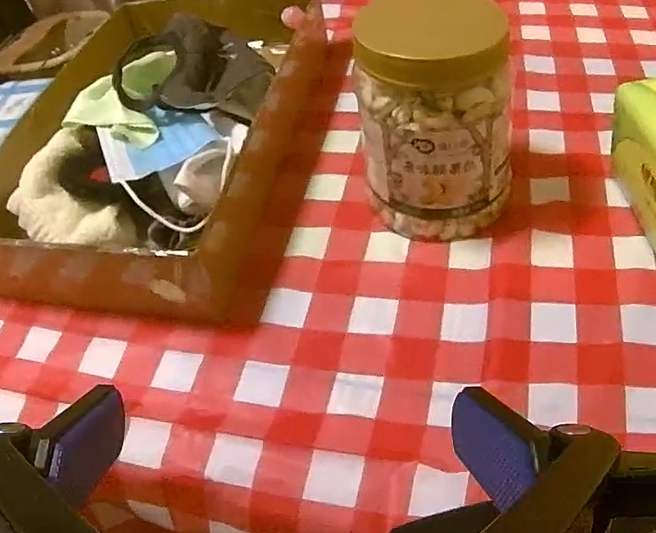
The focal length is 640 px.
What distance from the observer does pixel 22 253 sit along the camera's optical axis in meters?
0.389

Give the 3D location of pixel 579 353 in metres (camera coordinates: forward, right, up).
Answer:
(0.341, 0.143, -0.050)

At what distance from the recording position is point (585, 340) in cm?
34.5

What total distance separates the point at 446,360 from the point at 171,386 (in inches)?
6.45

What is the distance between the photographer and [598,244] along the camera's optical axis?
389 millimetres

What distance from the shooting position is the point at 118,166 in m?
0.415

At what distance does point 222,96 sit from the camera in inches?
17.90

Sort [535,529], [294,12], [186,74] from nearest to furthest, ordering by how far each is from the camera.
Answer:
[535,529] < [186,74] < [294,12]

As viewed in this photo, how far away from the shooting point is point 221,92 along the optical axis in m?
0.459

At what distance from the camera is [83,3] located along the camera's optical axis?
6.756ft

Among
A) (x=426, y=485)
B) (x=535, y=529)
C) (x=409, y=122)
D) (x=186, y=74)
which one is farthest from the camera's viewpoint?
(x=186, y=74)

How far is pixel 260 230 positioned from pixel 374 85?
0.471ft

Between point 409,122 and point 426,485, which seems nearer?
point 426,485

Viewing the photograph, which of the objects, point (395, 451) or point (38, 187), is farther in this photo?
point (38, 187)

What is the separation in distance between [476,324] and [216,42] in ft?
1.001

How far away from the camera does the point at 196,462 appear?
33.4cm

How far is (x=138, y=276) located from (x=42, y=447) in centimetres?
28.8

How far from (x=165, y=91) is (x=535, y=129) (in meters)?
0.287

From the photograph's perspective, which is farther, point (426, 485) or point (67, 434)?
point (426, 485)

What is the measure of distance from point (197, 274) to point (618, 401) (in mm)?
249

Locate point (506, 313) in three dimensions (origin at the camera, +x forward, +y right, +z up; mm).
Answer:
(371, 107, -29)

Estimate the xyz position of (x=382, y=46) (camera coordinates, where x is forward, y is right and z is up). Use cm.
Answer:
(34.0, 3.1, 12.3)

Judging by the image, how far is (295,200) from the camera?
1.532ft
